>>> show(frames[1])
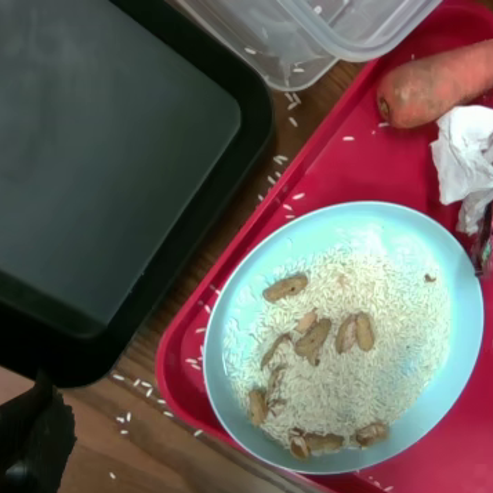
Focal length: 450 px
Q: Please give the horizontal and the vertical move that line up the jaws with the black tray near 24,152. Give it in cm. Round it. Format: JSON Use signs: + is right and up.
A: {"right_cm": -13, "up_cm": 2}
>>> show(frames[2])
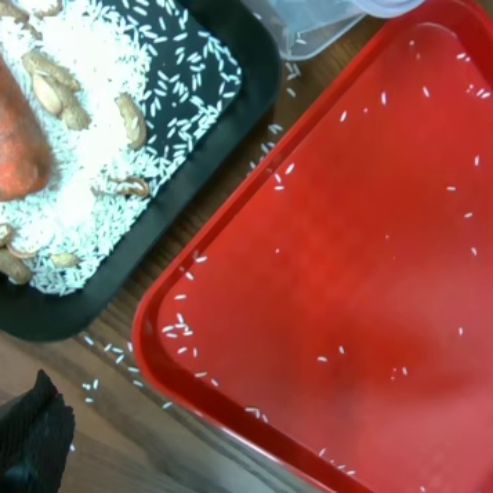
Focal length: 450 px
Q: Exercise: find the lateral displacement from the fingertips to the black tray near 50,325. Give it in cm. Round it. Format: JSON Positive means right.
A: {"right_cm": -12}
